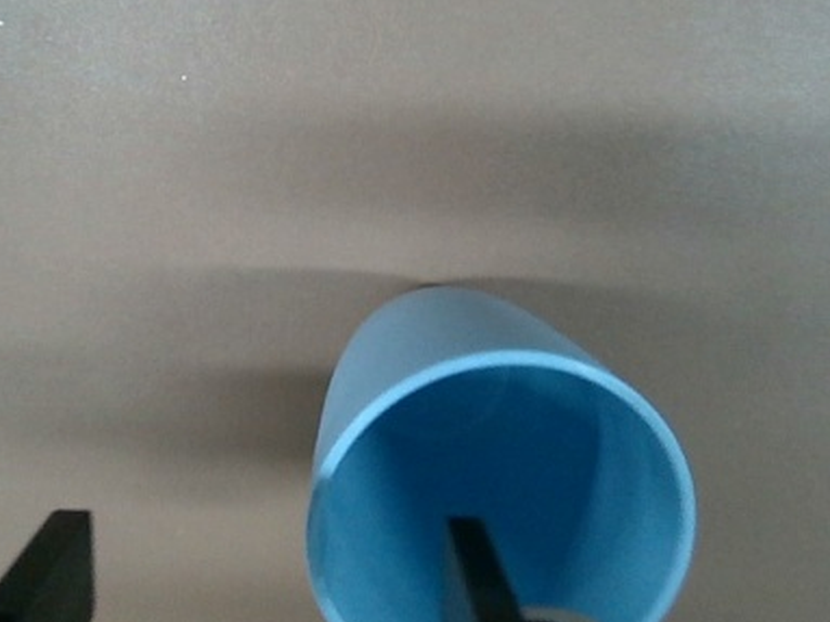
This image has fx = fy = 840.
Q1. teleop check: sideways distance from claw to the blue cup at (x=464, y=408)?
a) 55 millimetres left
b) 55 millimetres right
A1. b

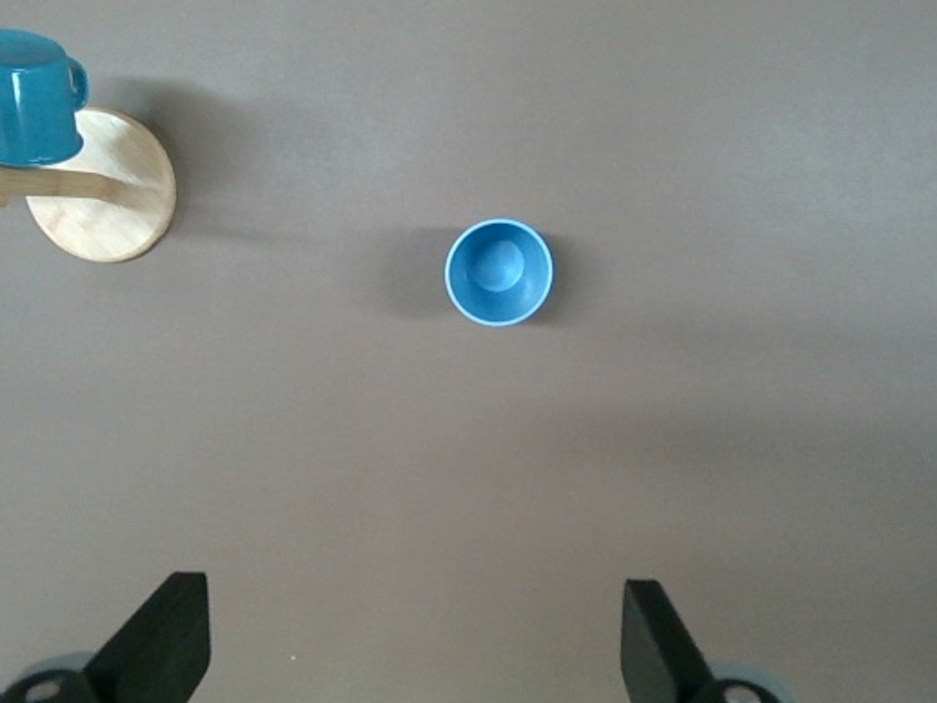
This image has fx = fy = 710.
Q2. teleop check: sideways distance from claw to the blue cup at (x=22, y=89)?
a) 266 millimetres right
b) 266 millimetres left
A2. b

